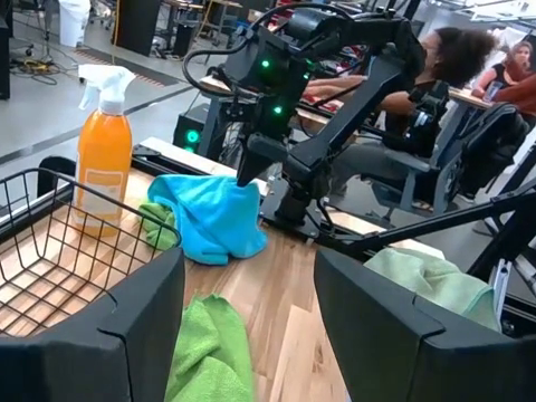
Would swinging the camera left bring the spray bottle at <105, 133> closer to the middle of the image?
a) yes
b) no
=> a
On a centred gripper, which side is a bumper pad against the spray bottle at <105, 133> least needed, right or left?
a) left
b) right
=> b
